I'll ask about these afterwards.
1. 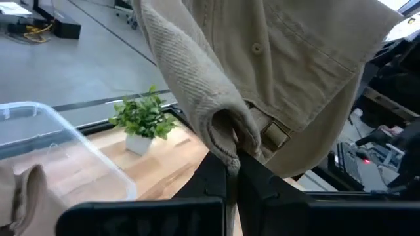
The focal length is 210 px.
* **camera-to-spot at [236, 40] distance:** 166 millimetres.
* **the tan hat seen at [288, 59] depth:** 166 millimetres.
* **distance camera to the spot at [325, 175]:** 897 millimetres.
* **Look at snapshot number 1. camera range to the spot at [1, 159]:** 398 millimetres.
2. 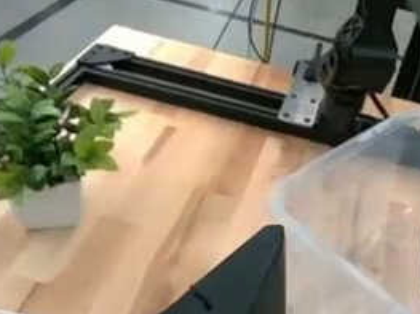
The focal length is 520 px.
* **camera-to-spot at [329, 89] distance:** 674 millimetres.
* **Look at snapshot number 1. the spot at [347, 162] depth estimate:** 986 millimetres.
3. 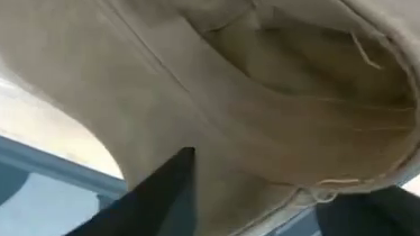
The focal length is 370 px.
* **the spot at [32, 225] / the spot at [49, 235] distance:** 17 millimetres.
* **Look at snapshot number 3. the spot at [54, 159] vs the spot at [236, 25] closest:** The spot at [236, 25].
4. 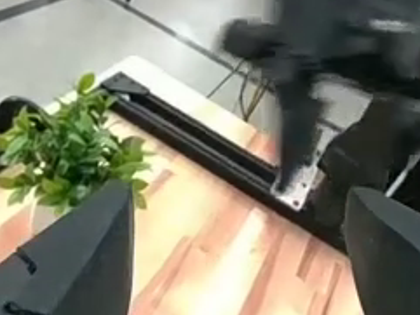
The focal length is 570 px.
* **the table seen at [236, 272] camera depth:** 690 millimetres.
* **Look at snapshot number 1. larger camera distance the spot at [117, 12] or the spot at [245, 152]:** The spot at [117, 12].
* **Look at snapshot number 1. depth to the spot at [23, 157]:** 419 millimetres.
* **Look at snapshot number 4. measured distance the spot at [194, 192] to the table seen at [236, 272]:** 133 millimetres.
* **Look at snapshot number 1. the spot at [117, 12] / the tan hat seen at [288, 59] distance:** 5916 millimetres.
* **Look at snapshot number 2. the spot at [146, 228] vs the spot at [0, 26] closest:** The spot at [146, 228].
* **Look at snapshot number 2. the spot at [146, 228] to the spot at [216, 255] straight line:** 81 millimetres.
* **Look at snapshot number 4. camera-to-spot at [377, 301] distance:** 95 millimetres.
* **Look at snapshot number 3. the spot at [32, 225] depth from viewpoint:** 280 millimetres.
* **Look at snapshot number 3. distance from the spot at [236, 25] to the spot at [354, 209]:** 99 millimetres.
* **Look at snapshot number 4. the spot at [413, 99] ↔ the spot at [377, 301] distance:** 249 millimetres.
